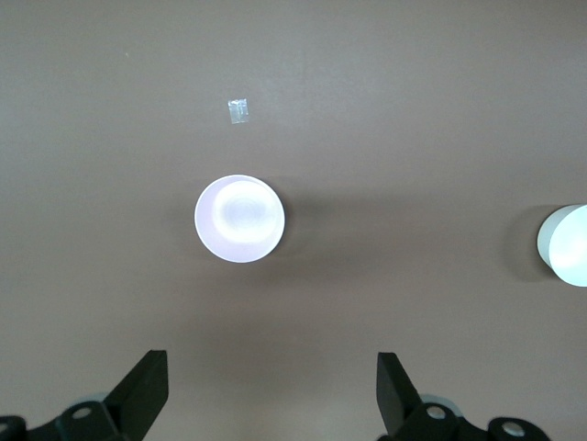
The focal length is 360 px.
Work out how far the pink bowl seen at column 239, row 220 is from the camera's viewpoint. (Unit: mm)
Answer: ~510 millimetres
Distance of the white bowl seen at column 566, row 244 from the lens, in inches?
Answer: ~20.0 inches
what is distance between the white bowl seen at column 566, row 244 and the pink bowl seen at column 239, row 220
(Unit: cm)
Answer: ~47.2 centimetres
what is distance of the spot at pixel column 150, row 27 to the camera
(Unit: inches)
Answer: ~17.7 inches
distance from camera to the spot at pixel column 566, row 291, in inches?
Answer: ~21.1 inches
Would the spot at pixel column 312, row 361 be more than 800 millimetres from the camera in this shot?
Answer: no
